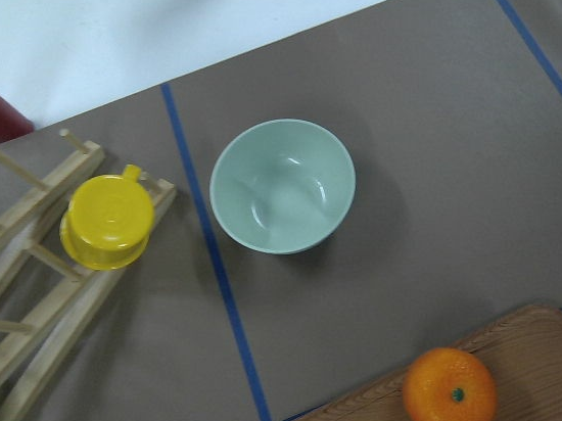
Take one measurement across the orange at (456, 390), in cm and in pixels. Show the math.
Real size ≈ 6.9 cm
Edge pixels: (409, 414), (489, 374)
Size in the image = √((489 - 409)² + (414 - 374)²) = 89 px
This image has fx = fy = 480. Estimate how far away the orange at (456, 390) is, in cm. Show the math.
Depth = focal length · real size / size in the image = 480 · 6.9 / 89 = 37.2 cm
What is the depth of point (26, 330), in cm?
39.7
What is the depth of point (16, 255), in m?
0.481
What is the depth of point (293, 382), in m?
0.433
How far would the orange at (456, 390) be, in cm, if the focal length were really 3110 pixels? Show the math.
Depth = focal length · real size / size in the image = 3110 · 6.9 / 89 = 241.1 cm
